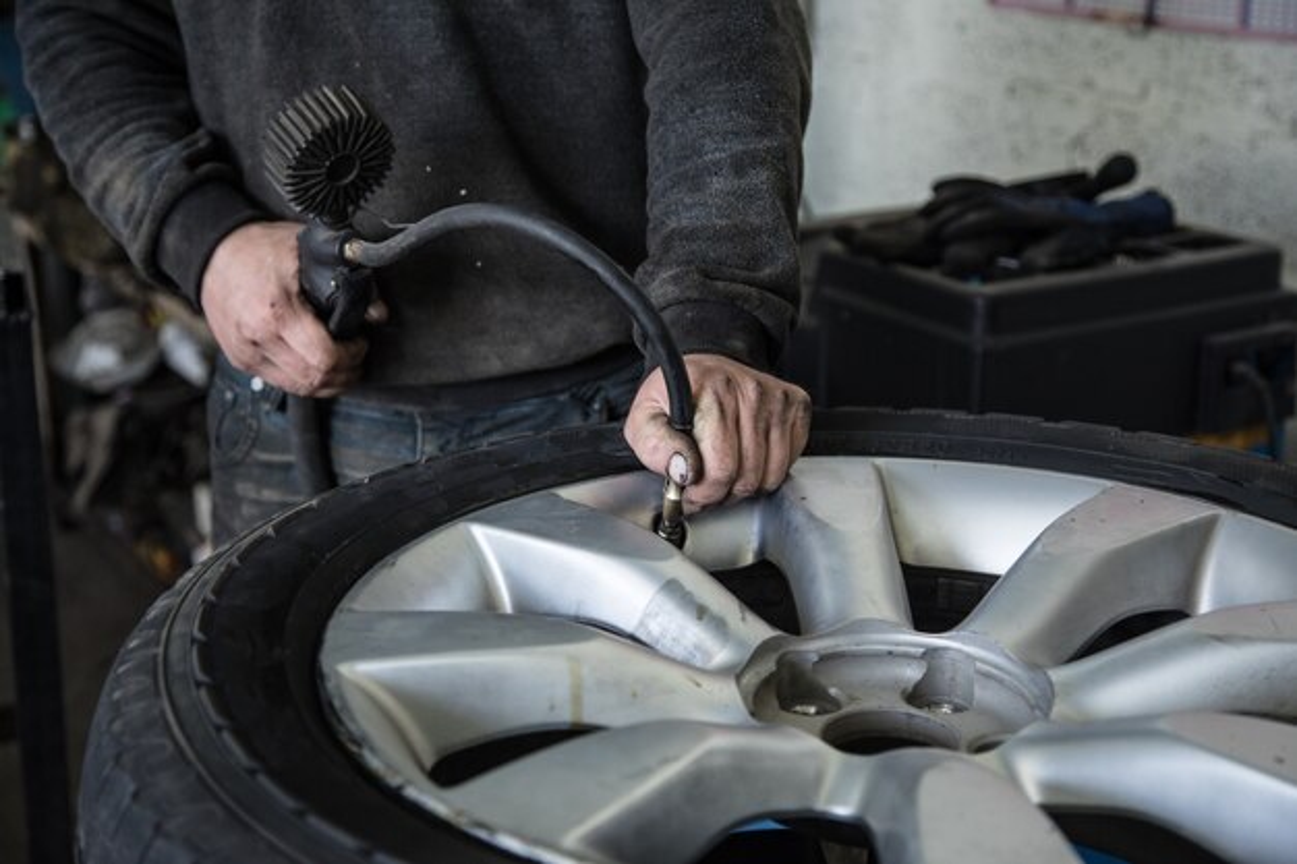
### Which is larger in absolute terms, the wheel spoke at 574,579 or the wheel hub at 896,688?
the wheel spoke

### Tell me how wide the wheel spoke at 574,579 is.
about 0.06m

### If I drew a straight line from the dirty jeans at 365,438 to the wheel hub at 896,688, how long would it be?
about 0.59m

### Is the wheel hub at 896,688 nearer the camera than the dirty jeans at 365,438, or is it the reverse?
the wheel hub

